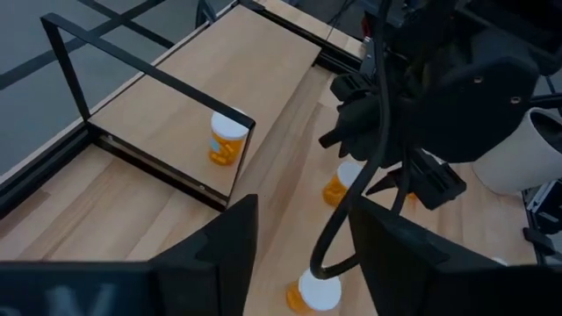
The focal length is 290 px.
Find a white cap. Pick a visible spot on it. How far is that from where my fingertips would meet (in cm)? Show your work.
Where the fingertips would meet: at (309, 210), depth ≈ 11.0 cm
White cap: at (320, 290), depth ≈ 29.2 cm
Forward = object depth − fingertip depth = 29.2 − 11.0 = 18.2 cm
Right of the fingertips ≈ 2.9 cm
Down from the fingertips ≈ 11.5 cm
Distance = √(forward² + right² + down²) = √(18.2² + 2.9² + 11.5²) = 21.7 cm
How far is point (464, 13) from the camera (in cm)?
18.9
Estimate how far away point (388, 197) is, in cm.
47.9
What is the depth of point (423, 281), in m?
0.063
